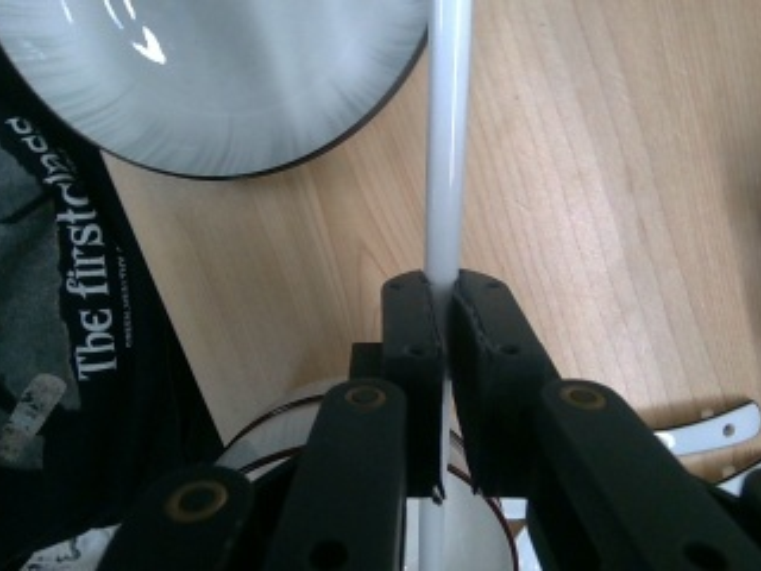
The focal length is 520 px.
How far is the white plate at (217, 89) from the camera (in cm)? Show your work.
True span ≈ 14.1 cm
Edges: (34, 89), (395, 89)
Span in the image = 395 - 34 = 361 px
Depth = focal length · true span / span in the image = 520 · 14.1 / 361 = 20.3 cm
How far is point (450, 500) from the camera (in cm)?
16.2
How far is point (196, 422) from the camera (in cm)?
30.4
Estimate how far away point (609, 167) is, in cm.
22.4
